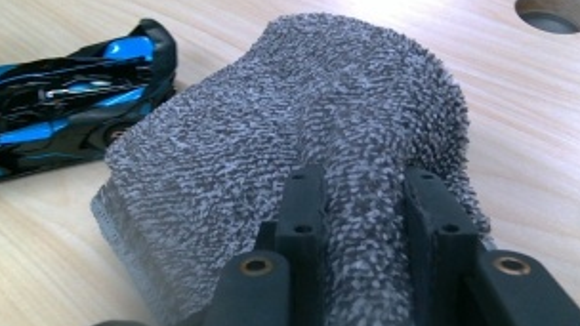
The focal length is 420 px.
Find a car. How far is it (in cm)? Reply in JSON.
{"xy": [21, 119], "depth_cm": 20.1}
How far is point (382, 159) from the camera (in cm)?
9.2
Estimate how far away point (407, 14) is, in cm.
27.4
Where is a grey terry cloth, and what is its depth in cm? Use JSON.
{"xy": [336, 98], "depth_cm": 11.1}
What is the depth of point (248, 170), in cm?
10.6
